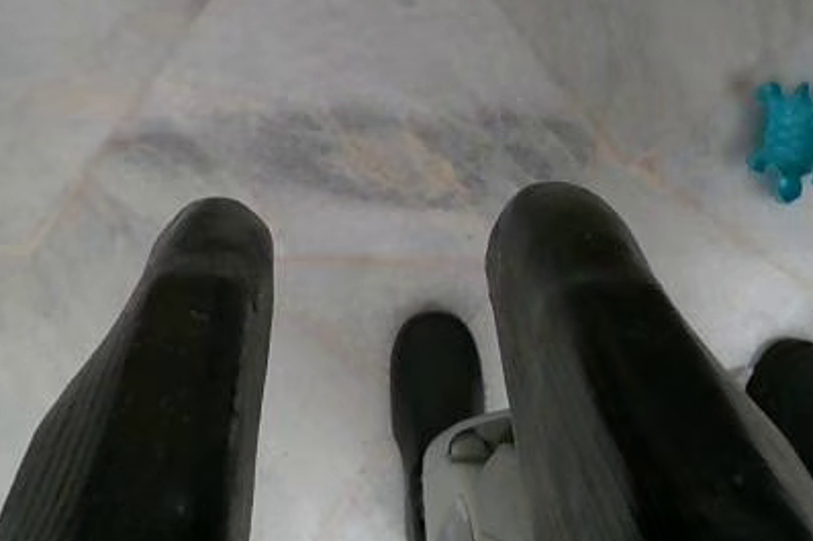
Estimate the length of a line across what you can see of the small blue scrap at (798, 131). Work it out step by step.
Physical span ~ 8.8 cm
Edge pixels: (790, 201), (804, 84)
Span in pixels = sqrt((804 - 790)**2 + (201 - 84)**2) = 118 px
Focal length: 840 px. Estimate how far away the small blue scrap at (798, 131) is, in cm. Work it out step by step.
Distance from the camera = focal length * physical span / span in pixels = 840 * 8.8 / 118 = 62.6 cm
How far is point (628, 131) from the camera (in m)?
0.632
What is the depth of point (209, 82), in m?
0.645
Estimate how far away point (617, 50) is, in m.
0.636
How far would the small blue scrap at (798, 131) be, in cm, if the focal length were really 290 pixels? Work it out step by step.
Distance from the camera = focal length * physical span / span in pixels = 290 * 8.8 / 118 = 21.6 cm
